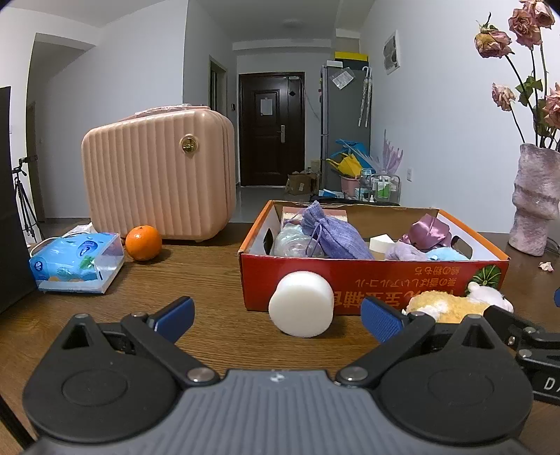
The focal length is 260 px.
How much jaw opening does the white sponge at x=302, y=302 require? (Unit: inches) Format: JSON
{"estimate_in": 2.3}
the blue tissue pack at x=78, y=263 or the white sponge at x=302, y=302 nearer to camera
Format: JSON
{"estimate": "white sponge"}
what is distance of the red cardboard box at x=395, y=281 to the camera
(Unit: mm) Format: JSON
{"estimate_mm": 249}
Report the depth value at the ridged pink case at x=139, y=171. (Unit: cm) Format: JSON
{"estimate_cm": 40.7}
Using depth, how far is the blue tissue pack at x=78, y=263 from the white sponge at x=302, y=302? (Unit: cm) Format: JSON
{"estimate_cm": 29.6}
